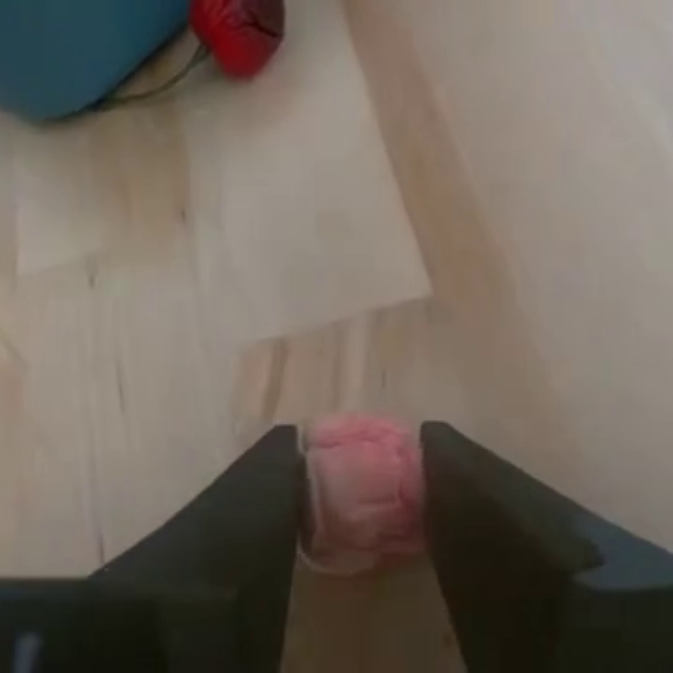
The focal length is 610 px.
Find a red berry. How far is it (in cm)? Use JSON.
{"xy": [236, 27], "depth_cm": 14.0}
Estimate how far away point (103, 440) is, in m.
0.125
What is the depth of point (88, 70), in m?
0.148
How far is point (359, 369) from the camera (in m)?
0.119
